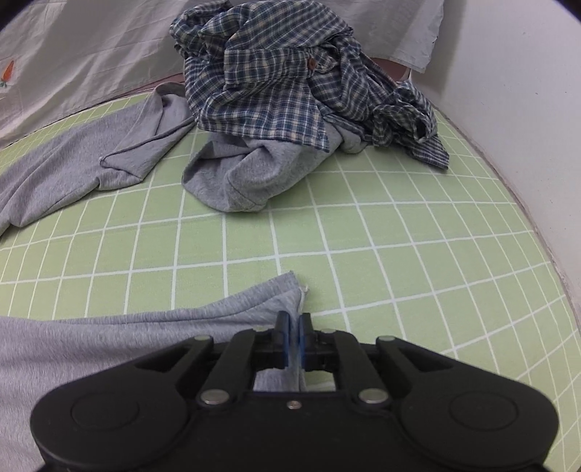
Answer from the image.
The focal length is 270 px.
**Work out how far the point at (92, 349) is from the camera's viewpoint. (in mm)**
~122mm.

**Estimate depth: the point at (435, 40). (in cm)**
~30.6cm.

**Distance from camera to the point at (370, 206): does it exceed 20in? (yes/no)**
No.

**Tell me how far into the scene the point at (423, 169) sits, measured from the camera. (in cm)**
~27.7cm.

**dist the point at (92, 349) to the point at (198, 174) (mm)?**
~170mm.

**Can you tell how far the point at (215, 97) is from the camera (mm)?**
~178mm.

